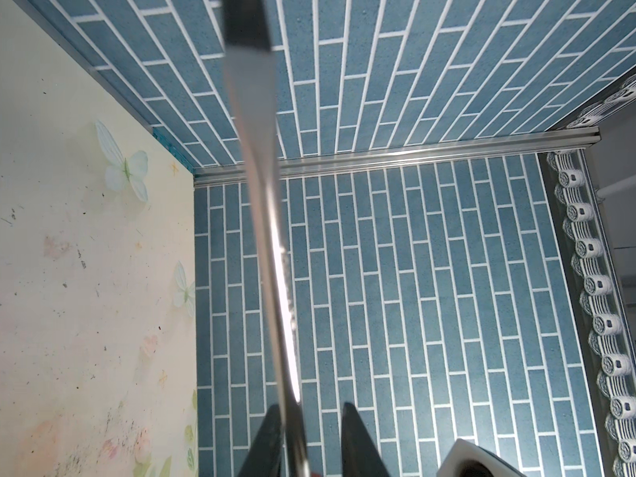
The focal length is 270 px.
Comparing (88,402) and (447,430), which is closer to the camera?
(88,402)

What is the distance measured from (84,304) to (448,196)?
27.97 inches

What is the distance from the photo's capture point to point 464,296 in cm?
61.2

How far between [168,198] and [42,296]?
277 millimetres

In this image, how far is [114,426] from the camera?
12.36 inches

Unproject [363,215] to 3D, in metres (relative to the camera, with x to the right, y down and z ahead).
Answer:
(0.108, -0.049, 0.660)

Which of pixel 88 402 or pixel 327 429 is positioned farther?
pixel 327 429

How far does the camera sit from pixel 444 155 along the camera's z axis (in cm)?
66.8

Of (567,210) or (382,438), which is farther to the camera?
(567,210)

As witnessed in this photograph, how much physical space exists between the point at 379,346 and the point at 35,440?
0.548 metres

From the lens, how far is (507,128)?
0.632m

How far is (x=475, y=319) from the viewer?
1.972ft

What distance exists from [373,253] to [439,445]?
40.9 centimetres

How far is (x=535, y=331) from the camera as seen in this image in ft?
1.946

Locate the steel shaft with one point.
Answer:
(268, 248)

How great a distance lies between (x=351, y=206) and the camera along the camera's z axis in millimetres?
666

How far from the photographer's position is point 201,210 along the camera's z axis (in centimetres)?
67.8

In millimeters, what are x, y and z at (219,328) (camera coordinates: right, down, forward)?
(-234, 202, 615)
